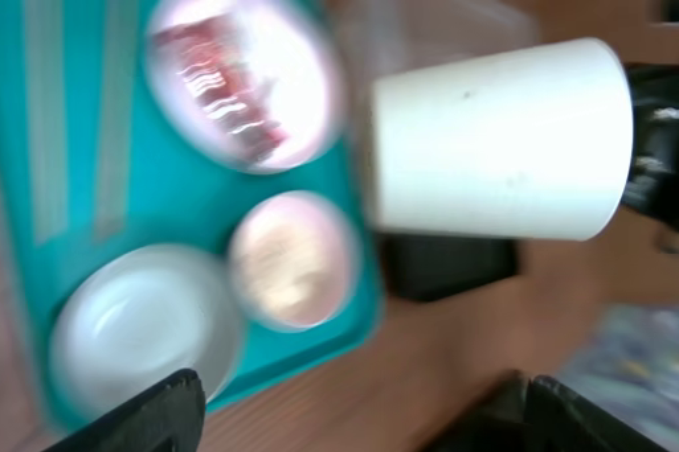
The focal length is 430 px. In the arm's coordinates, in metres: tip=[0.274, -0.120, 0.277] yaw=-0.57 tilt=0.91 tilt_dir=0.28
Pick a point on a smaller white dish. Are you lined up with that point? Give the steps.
Smaller white dish: pixel (150, 319)
Spot straight below the gripper: (108, 337)
Error right in the image ≈ 0.026 m
Error up in the image ≈ 0.013 m
Image right, in the arm's axes = (cos(yaw), sin(yaw)) = (cos(-0.57), sin(-0.57)) = (0.842, -0.540)
Image up, in the arm's axes = (-sin(yaw), cos(yaw)) = (0.540, 0.842)
Move = error right * image right + error up * image up = 0.026 * (0.842, -0.540) + 0.013 * (0.540, 0.842) = (0.029, -0.003) m
Target = tip + move = (0.274, -0.120) + (0.029, -0.003) = (0.303, -0.123) m
Length of the move = sqrt(0.029^2 + (-0.003)^2) = 0.029 m
Lined up (within 0.02 m)? 0.029 >= 0.02, so no
